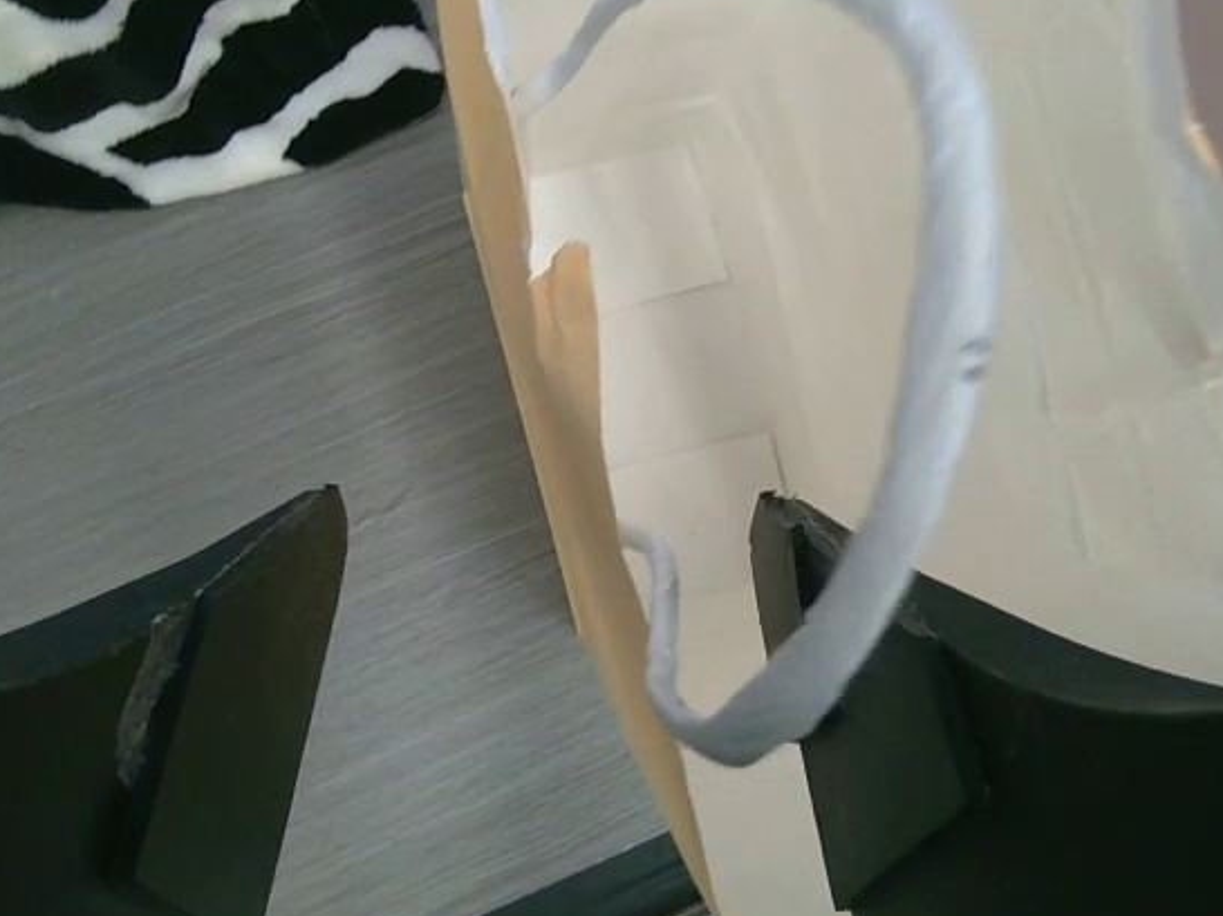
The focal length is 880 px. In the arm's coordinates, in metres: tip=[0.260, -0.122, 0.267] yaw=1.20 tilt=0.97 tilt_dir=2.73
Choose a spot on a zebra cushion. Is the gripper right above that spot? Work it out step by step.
Zebra cushion: pixel (72, 39)
Going straight down, the gripper lands at: (522, 503)
Offset right in the picture ≈ -0.176 m
Offset up in the picture ≈ 0.176 m
Picture right, in the arm's axes = (cos(yaw), sin(yaw)) = (cos(1.20), sin(1.20)) = (0.362, 0.932)
Picture up, in the arm's axes = (-sin(yaw), cos(yaw)) = (-0.932, 0.362)
Move = offset right × picture right + offset up × picture up = -0.176 × (0.362, 0.932) + 0.176 × (-0.932, 0.362) = (-0.228, -0.100) m
Goal = tip + move = (0.260, -0.122) + (-0.228, -0.100) = (0.032, -0.222) m
Length of the move = √((-0.228)² + (-0.100)²) = 0.249 m
Lined up (within 0.02 m)? 0.249 ≥ 0.02, so no
